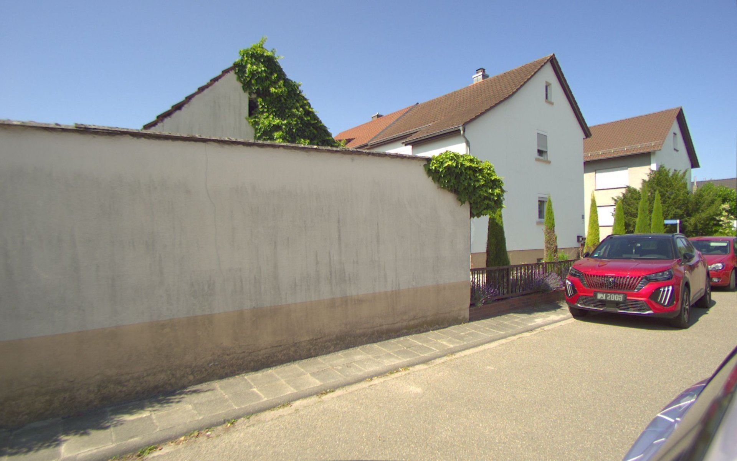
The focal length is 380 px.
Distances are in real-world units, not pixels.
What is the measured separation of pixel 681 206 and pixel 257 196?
28120 mm

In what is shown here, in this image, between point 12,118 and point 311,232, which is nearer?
point 12,118

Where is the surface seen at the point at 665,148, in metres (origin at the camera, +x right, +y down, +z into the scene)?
(21.84, -5.43, 27.54)

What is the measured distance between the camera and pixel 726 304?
8124mm

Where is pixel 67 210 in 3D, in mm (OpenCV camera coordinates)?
(-2552, -129, 3286)

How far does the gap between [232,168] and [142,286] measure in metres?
1.44

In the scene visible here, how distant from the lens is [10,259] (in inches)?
120

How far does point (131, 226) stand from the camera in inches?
141

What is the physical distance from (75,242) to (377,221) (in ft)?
11.3

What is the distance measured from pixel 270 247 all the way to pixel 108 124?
192 cm

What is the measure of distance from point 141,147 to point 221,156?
29.7 inches

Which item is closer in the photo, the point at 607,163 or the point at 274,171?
the point at 274,171

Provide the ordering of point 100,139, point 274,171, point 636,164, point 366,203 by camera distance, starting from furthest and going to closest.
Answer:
point 636,164 > point 366,203 > point 274,171 > point 100,139

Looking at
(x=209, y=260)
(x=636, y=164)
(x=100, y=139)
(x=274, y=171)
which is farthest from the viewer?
(x=636, y=164)

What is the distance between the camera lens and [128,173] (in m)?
3.58

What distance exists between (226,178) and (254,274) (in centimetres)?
107

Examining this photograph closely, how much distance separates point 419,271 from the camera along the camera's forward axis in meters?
5.90

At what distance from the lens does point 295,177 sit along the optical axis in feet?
15.3

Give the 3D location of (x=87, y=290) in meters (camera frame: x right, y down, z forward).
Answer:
(-2.42, 0.54, 3.34)

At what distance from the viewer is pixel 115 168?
3516 millimetres

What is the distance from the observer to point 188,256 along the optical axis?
3.88 meters

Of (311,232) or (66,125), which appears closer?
(66,125)

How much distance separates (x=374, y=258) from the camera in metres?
5.35
